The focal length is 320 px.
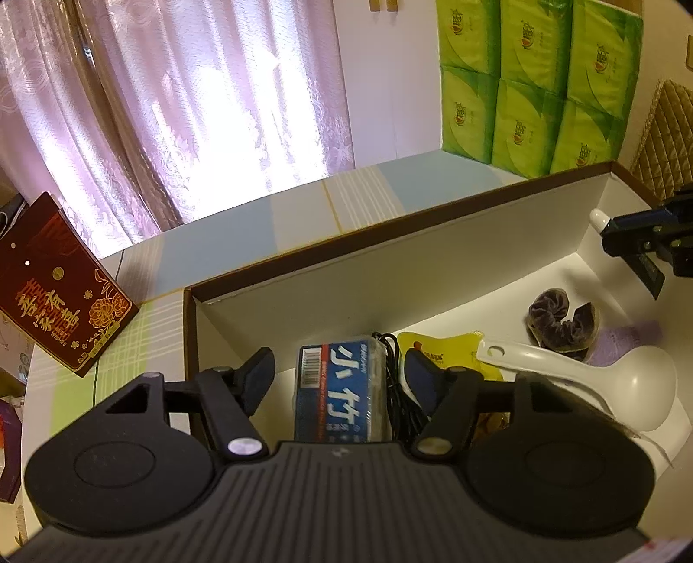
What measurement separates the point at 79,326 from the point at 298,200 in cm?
28.7

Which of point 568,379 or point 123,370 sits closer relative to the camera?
point 568,379

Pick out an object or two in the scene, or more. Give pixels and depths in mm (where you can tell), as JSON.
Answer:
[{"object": "table", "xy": [282, 217], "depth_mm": 369}, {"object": "dark velvet hair tie", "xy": [563, 321]}, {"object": "yellow snack packet", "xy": [438, 349], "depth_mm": 228}, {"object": "white rice spoon", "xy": [607, 386], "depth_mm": 176}, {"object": "blue label", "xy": [340, 392], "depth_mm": 184}, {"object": "red gift box", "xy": [61, 286]}]

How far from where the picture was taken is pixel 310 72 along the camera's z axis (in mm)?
992

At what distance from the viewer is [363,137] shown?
3.634 feet

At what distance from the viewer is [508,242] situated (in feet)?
0.703

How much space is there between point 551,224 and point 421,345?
0.145 metres

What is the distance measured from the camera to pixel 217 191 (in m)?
1.210

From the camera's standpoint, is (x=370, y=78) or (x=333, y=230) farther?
(x=370, y=78)

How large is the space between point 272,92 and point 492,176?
3.076 feet

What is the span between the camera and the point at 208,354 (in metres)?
0.155

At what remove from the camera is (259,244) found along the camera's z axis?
0.343 metres

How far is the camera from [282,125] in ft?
3.683

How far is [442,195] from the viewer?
1.189 feet

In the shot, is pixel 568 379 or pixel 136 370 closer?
pixel 568 379

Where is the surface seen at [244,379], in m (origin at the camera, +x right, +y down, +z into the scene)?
(-0.033, 0.036, 0.104)

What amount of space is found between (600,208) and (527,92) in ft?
0.544

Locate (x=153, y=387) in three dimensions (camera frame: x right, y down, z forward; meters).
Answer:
(-0.055, 0.033, 0.080)
